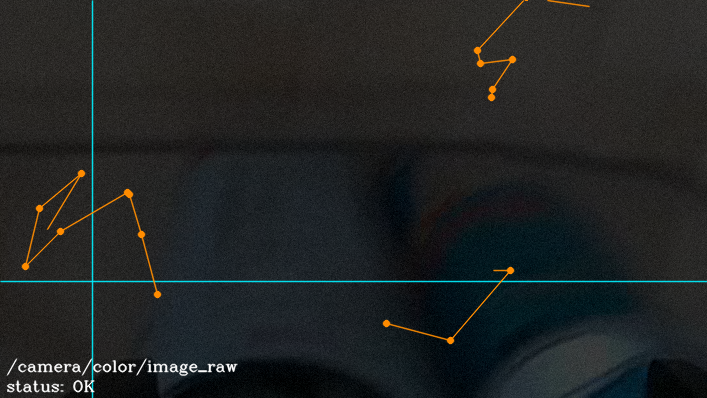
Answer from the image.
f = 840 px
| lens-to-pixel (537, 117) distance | 286 millimetres. |
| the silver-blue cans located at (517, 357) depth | 162 millimetres. |
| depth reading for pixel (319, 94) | 275 millimetres. |
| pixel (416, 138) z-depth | 284 millimetres. |
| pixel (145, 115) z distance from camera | 271 millimetres. |
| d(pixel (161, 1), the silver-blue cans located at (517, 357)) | 161 millimetres. |
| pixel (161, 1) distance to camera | 259 millimetres. |
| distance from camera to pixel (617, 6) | 276 millimetres. |
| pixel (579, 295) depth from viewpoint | 171 millimetres. |
